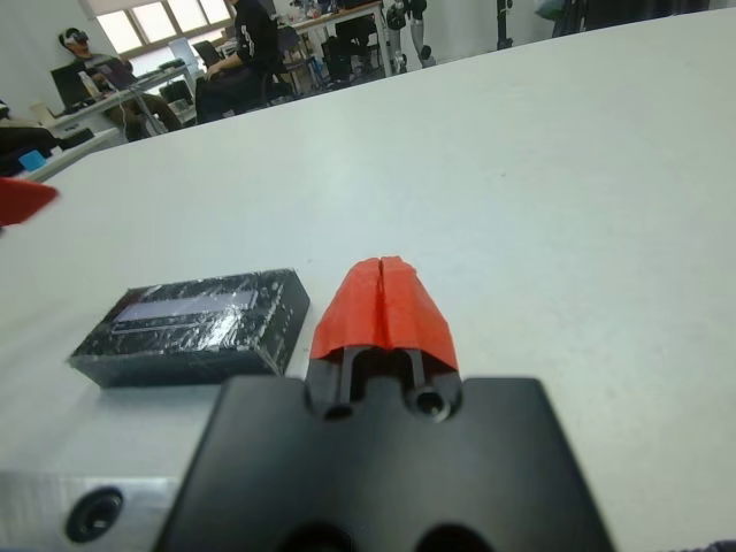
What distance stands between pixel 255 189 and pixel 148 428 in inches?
10.13

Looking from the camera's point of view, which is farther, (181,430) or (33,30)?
(33,30)

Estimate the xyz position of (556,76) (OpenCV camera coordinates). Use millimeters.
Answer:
(196, -245, 377)

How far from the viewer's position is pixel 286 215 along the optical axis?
0.282 m

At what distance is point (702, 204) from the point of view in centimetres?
17.2

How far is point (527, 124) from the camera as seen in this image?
29.8cm

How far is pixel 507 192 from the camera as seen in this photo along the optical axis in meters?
0.226

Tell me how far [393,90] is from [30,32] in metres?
3.833

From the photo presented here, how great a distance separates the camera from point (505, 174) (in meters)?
0.244

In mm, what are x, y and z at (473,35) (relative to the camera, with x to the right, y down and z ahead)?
(756, -2114, 2739)

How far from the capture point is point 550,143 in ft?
0.858

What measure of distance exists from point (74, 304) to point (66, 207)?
0.352 meters

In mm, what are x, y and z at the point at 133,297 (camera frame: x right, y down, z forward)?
(-140, 0, 196)

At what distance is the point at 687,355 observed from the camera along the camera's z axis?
0.119 meters

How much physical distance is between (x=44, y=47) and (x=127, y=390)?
160.50 inches

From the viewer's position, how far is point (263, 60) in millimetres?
2268

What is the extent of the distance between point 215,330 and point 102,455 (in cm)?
7.3

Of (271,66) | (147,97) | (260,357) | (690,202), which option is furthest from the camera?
(147,97)

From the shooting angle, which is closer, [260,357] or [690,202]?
[260,357]

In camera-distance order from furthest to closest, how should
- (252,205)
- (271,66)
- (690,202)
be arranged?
(271,66)
(252,205)
(690,202)

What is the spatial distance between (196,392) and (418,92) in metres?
0.467

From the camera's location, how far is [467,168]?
265 mm

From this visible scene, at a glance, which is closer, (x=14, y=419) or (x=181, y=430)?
(x=181, y=430)
